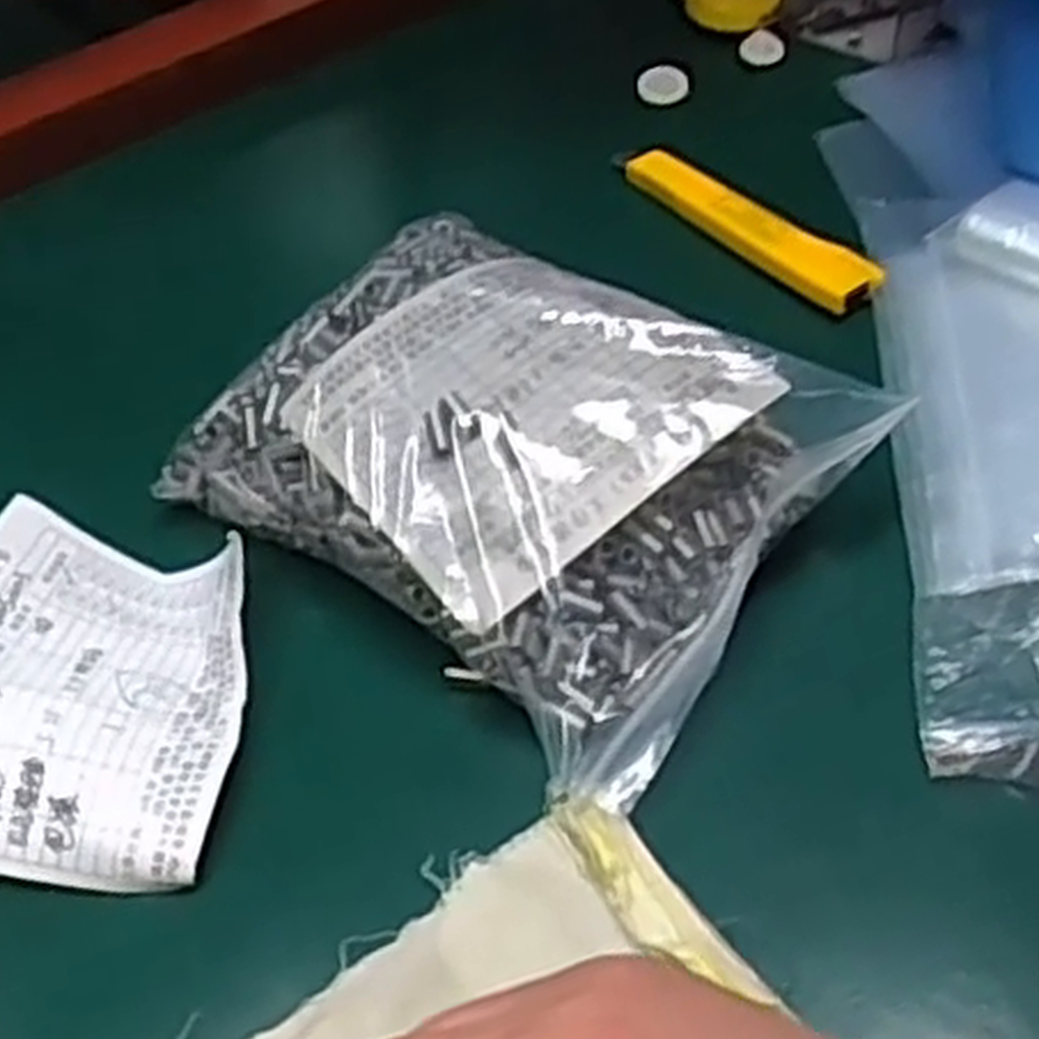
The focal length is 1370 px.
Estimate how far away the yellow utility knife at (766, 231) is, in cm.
49.3
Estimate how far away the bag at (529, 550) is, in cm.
38.3
